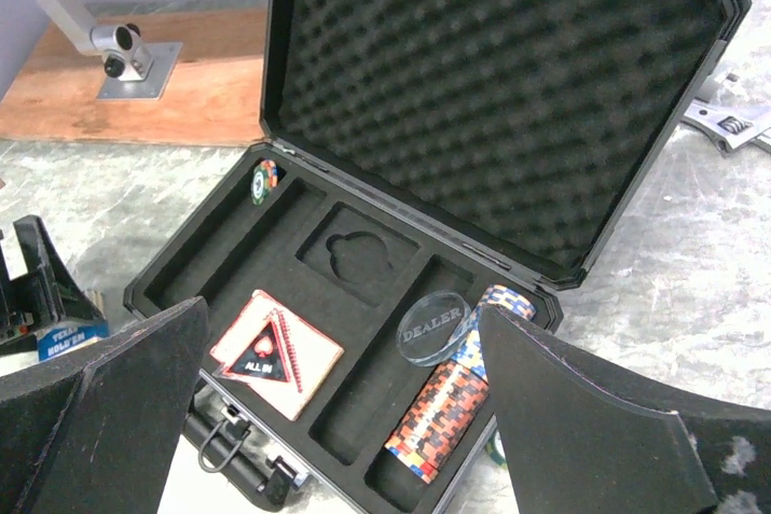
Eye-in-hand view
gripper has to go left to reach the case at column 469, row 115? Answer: no
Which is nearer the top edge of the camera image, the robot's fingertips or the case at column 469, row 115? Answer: the case at column 469, row 115
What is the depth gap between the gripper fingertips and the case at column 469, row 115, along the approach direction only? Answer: 23 cm
